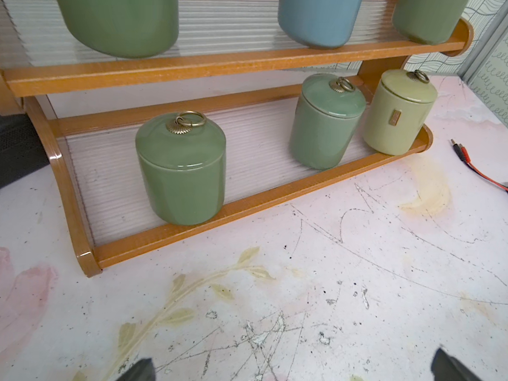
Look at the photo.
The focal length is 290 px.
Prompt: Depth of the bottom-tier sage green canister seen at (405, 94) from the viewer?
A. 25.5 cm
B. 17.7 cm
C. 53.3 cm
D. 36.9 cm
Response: D. 36.9 cm

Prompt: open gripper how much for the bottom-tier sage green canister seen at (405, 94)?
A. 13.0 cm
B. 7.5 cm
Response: B. 7.5 cm

